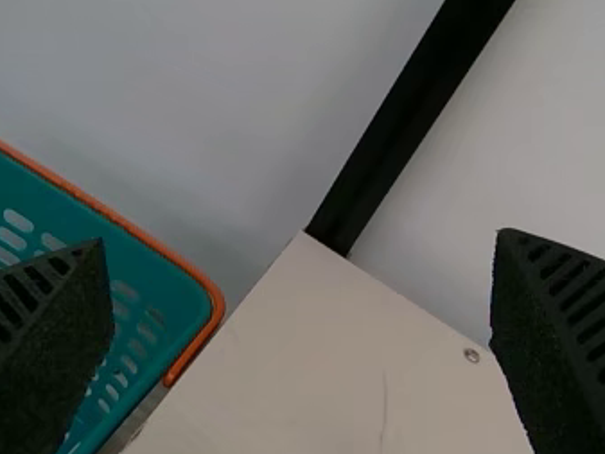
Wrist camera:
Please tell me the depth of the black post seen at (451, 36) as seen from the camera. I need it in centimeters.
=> approx. 48.4 cm
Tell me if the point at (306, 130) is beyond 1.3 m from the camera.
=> no
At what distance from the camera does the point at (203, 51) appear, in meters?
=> approx. 0.608 m
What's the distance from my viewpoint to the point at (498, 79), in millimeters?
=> approx. 545 mm
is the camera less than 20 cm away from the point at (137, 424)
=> no
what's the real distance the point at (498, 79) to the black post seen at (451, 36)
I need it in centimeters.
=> approx. 8.1 cm
